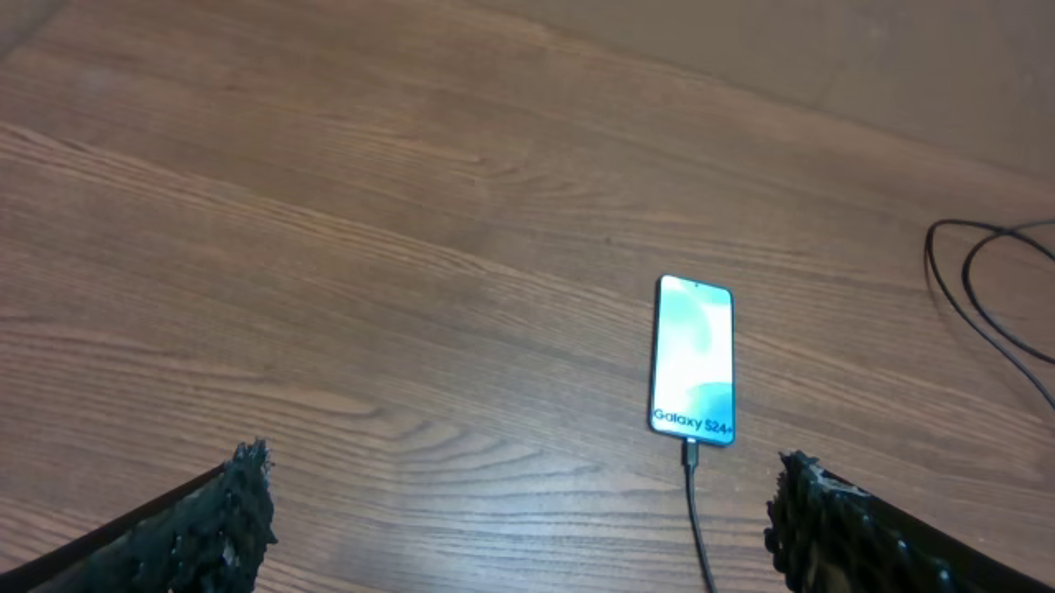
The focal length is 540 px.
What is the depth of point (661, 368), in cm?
47.7
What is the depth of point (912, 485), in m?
0.473
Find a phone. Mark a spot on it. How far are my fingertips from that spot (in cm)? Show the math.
Where the fingertips would meet: pixel (523, 486), depth ≈ 9.5 cm
Phone: pixel (694, 381), depth ≈ 47.6 cm
Ahead = object depth − fingertip depth = 47.6 − 9.5 = 38.1 cm
Right of the fingertips ≈ 14.8 cm
Down from the fingertips ≈ 4.1 cm
Distance = √(ahead² + right² + down²) = √(38.1² + 14.8² + 4.1²) = 41.1 cm
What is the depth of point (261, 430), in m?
0.399
